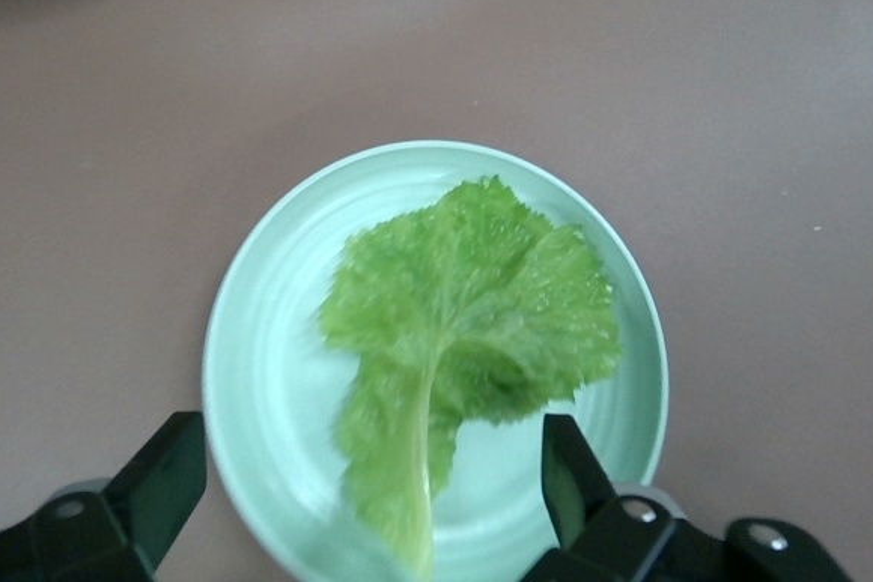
From the current fingertip position, the lettuce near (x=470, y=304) is reached by moving one inch right, one inch up and four inches forward.
